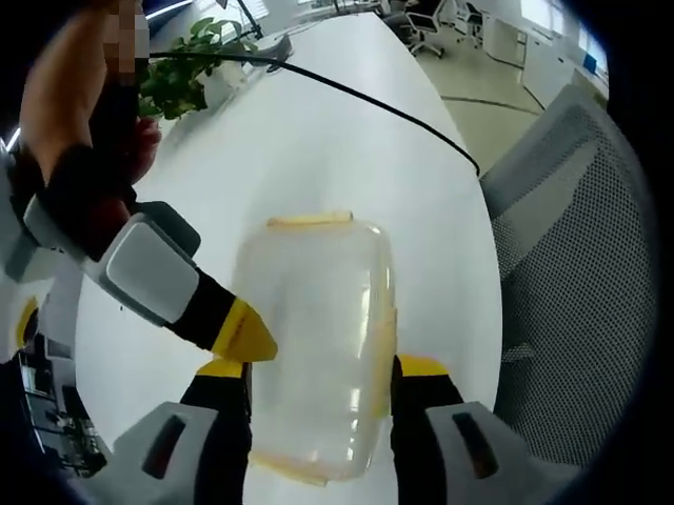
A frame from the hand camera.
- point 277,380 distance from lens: 18.3 cm
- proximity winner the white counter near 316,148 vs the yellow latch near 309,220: the yellow latch
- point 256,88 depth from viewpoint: 44.9 cm
